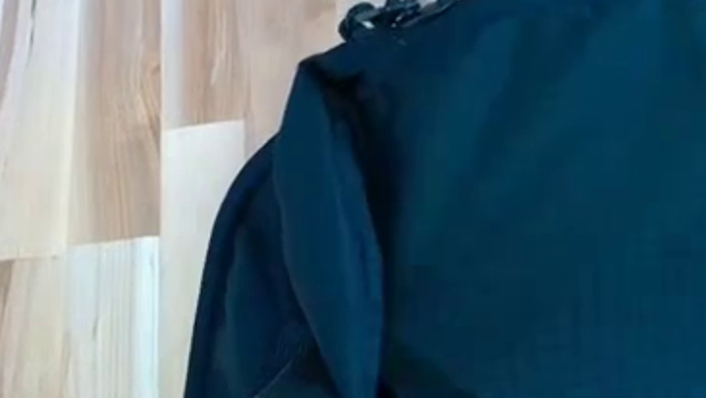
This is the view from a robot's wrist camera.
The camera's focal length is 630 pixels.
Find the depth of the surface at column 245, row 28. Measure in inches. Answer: Depth: 12.9 inches.
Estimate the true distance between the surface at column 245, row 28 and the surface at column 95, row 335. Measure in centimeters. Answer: Close to 17.2 centimeters.
